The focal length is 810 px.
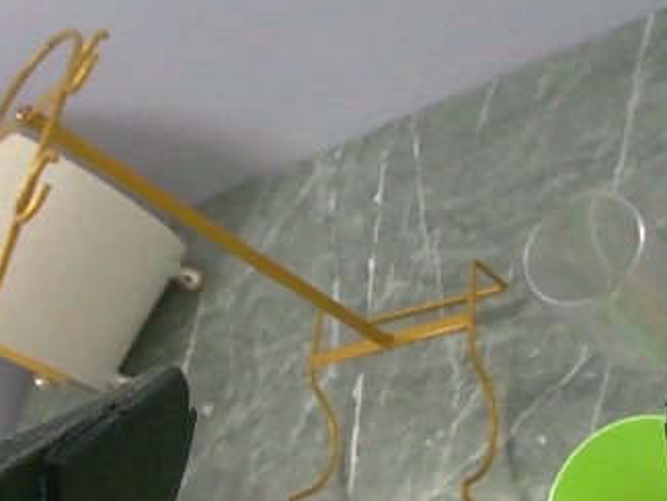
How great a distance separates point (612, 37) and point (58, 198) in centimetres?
49.5

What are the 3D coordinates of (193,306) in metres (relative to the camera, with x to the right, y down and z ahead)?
(-0.141, 0.059, 0.864)

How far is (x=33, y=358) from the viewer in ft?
2.400

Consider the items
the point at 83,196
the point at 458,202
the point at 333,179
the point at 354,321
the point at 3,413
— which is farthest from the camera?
the point at 3,413

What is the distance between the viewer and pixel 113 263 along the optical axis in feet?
2.534

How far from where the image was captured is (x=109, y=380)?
0.818 m

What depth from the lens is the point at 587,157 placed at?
2.023 feet

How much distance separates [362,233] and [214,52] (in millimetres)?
212

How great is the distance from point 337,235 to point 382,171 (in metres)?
0.075

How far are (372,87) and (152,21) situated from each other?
20.1 cm

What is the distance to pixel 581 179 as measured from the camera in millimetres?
610

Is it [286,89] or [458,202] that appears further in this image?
[286,89]

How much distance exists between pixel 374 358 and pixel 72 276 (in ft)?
0.924

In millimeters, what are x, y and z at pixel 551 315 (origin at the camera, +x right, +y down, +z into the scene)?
(157, 47, 567)

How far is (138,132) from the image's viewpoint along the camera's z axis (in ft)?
2.864

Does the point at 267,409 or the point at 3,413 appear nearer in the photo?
the point at 267,409

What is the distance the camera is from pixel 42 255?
0.733 m

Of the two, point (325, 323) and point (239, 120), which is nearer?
point (325, 323)

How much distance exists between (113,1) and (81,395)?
1.383 feet

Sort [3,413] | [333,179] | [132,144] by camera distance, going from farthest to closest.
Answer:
[3,413]
[132,144]
[333,179]

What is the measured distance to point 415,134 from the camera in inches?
30.33

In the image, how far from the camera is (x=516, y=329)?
1.905 feet

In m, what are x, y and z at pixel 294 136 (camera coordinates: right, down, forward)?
(-0.037, -0.116, 0.849)
